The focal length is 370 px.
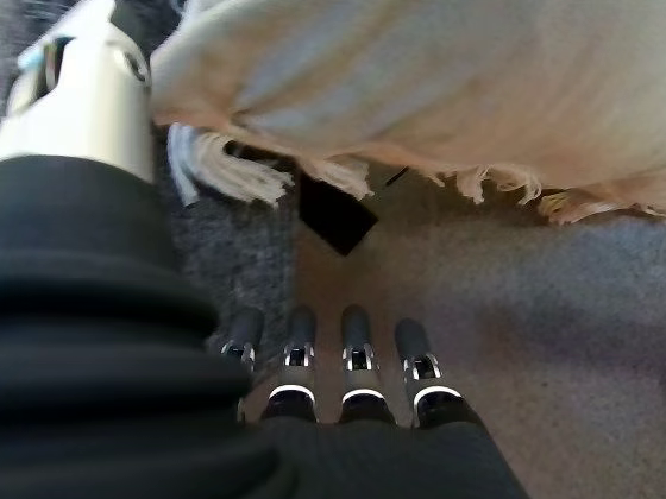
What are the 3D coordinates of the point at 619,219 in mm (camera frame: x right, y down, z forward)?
(219, -24, 300)

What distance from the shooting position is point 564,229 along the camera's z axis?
12.63 inches

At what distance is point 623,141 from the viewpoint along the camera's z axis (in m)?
0.172

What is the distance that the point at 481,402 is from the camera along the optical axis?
35.1cm

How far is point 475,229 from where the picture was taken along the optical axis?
351mm

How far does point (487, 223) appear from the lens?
34.7 centimetres

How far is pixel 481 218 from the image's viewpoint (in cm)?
34.8

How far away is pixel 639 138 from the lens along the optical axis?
0.172 m

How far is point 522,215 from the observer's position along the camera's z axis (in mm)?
334

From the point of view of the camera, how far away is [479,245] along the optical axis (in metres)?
0.350
